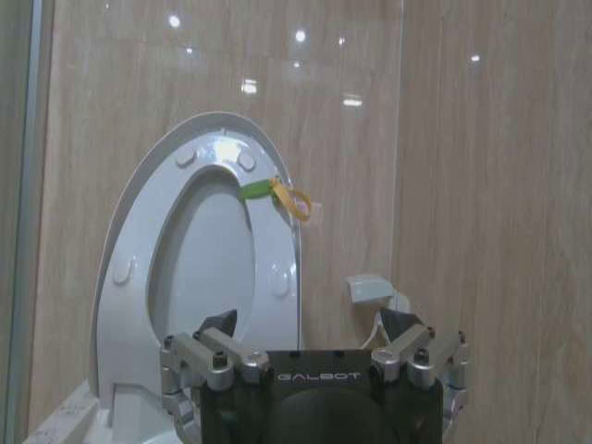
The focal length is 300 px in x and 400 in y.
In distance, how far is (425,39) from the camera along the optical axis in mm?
824

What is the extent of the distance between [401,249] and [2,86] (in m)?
1.152

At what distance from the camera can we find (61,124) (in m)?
0.891

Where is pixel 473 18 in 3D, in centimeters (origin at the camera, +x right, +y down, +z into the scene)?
(35.2, -31.9, 59.6)

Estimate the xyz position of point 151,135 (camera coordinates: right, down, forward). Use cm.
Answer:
(-44.4, -21.3, 89.9)

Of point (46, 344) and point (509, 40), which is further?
point (46, 344)

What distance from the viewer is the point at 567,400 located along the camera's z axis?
34.8 centimetres

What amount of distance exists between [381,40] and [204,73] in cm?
55.6

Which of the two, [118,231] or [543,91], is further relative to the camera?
[118,231]

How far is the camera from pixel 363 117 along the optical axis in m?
0.921

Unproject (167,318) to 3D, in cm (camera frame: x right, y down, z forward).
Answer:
(-25.3, 12.9, 57.9)

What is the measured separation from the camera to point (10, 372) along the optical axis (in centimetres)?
83.2

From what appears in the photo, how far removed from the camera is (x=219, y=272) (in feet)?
2.017

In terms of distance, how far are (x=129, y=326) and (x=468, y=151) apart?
0.680 m

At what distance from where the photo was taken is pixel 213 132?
659 millimetres

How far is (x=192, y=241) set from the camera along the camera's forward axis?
626 millimetres

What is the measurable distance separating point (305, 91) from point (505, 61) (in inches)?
21.52

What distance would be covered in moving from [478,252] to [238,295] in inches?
17.94

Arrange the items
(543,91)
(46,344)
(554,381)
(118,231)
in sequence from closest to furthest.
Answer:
(554,381) < (543,91) < (118,231) < (46,344)

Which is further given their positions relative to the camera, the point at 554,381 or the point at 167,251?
the point at 167,251

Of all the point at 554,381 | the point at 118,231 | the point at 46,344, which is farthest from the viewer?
the point at 46,344

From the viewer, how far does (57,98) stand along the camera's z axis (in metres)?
0.896

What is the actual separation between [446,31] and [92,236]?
1039 mm
